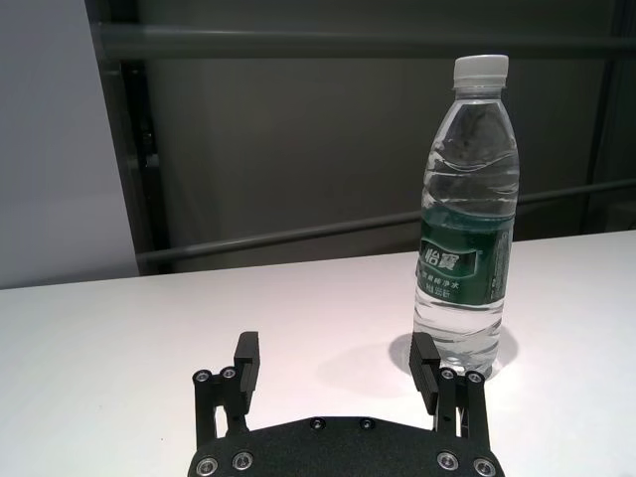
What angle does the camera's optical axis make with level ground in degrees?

18 deg

